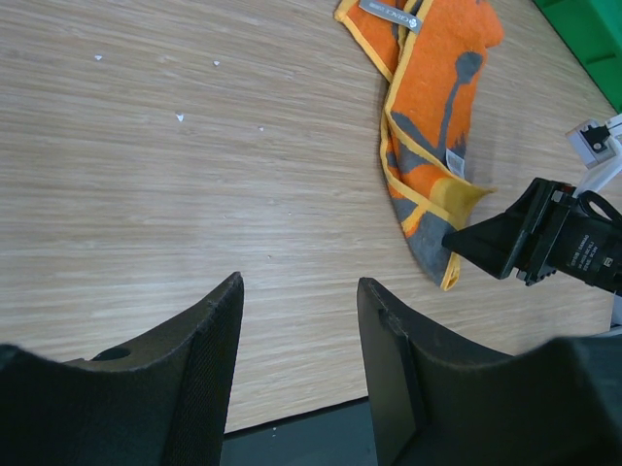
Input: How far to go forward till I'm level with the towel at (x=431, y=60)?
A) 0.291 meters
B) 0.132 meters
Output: A) 0.291 meters
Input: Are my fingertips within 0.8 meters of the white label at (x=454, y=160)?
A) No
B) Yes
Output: B) Yes
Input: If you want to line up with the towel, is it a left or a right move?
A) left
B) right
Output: B) right
